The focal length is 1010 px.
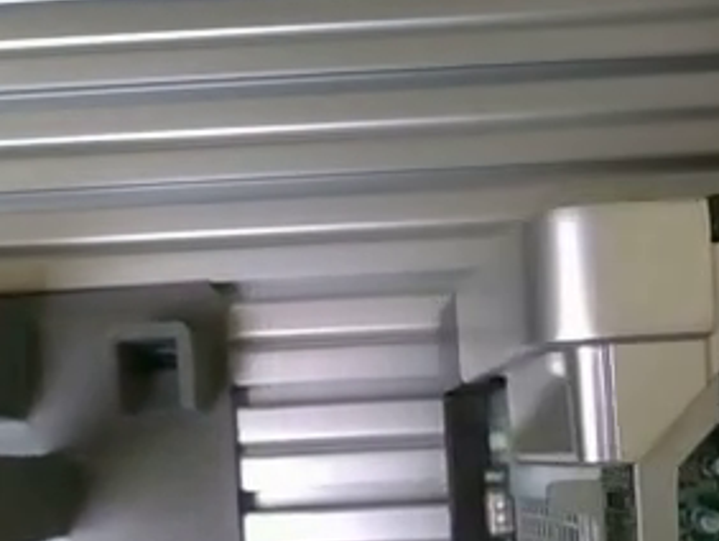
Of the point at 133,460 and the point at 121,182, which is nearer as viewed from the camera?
the point at 133,460

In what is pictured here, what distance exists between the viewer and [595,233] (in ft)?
0.720

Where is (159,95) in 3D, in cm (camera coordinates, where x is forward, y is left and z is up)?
(39.9, 7.9, 6.7)

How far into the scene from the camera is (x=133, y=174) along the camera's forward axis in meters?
0.392

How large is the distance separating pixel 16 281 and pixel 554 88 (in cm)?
22.2

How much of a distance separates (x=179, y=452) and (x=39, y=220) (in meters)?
0.106

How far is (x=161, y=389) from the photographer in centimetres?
36.0

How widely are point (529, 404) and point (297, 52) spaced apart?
0.619 ft

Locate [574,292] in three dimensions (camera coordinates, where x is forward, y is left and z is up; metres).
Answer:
(0.218, -0.045, -0.005)

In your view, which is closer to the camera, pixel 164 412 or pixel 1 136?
pixel 164 412

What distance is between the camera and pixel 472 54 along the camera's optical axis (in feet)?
1.338

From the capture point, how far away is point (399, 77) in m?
0.405

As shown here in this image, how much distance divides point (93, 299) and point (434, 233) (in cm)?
13.3

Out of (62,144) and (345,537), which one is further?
(62,144)

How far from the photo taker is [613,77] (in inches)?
16.10

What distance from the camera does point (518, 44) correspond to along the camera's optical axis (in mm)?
410

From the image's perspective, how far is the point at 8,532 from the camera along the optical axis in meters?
0.270

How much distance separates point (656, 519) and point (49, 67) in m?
0.290

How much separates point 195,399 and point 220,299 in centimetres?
5.5

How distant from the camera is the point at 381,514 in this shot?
0.372m

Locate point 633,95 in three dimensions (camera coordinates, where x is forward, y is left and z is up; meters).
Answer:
(0.408, -0.105, 0.066)
